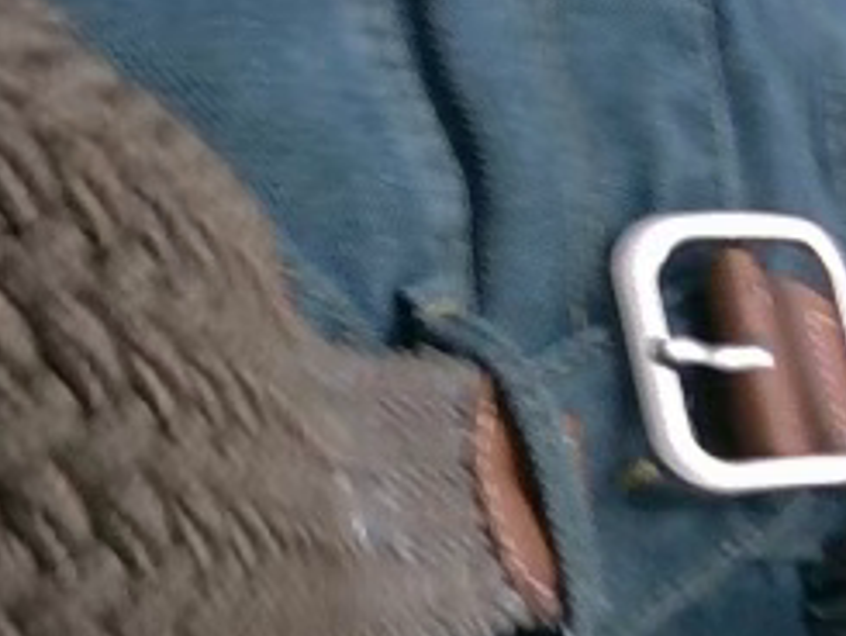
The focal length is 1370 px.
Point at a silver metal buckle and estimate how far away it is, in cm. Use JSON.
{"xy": [643, 250], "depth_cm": 19.1}
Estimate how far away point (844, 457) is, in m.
0.200
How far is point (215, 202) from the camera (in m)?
0.081
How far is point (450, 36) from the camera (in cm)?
17.8
